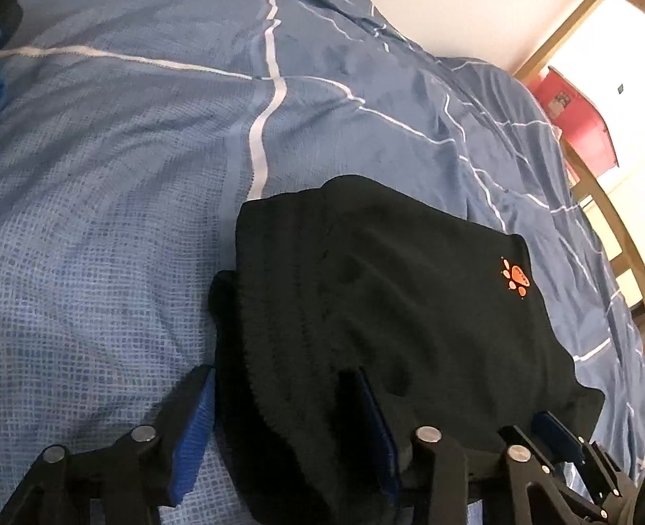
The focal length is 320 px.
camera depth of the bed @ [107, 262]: 9.4 centimeters
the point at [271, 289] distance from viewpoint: 11.0 centimeters
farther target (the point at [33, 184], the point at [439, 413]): the point at [439, 413]
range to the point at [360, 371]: 10.9 centimeters
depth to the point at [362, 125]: 26.1 centimeters
